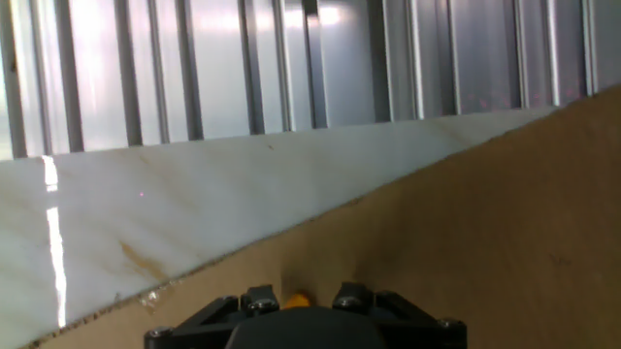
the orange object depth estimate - 27 cm.
